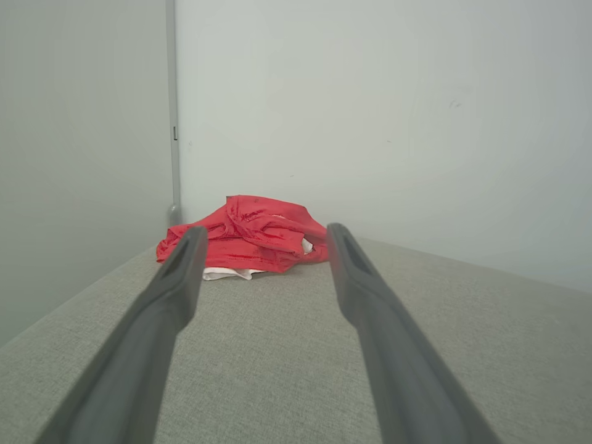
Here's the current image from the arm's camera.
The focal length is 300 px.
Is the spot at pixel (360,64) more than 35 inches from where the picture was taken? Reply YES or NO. NO
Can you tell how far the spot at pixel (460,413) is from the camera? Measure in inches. I'd estimate 2 inches.
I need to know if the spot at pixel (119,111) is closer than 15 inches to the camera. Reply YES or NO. NO
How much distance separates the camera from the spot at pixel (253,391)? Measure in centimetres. Roughly 26 centimetres.
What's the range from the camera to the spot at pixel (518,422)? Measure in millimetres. It's 252 millimetres away.
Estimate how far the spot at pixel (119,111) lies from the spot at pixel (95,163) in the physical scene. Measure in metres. Estimated: 0.12 metres.
